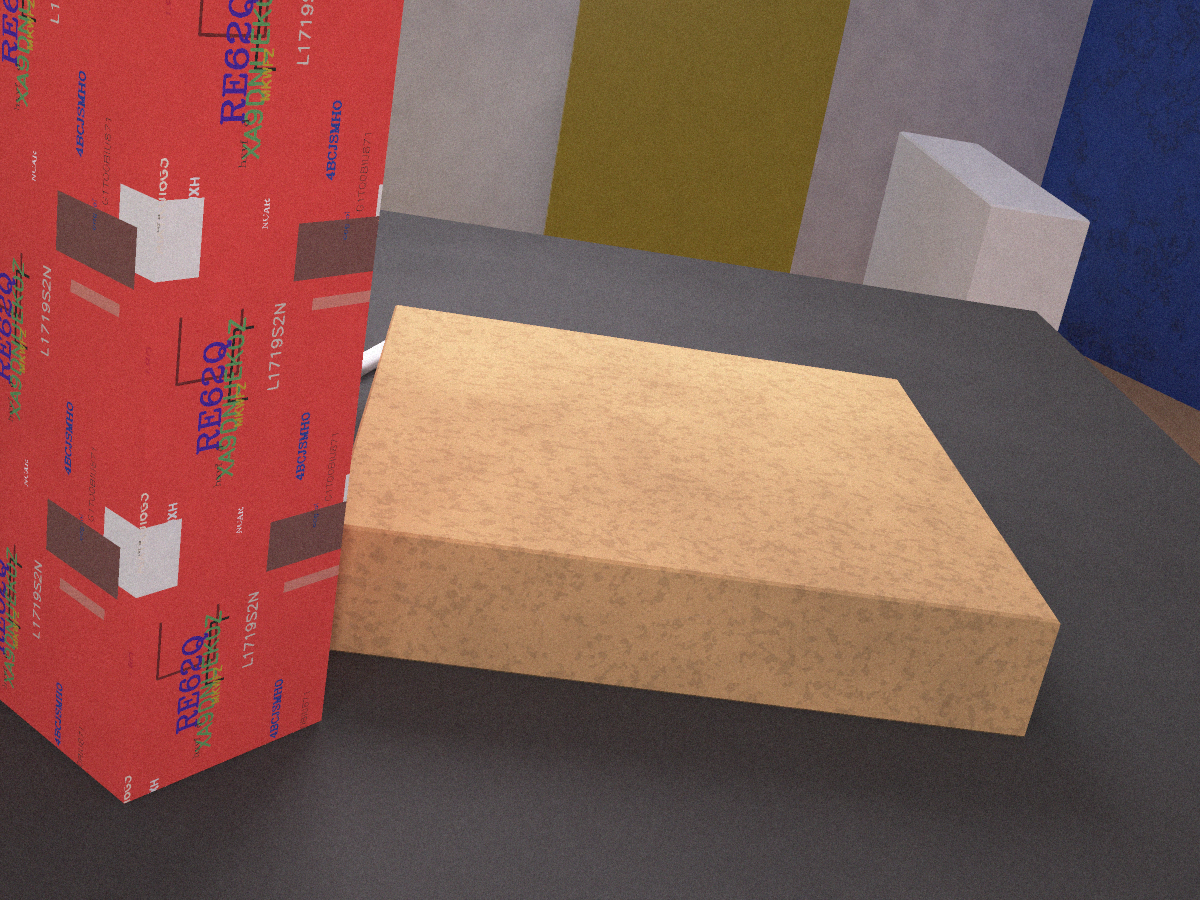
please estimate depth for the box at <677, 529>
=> 16.0 in
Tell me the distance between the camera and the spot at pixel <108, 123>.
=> 10.8 in
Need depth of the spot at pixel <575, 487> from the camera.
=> 16.6 in
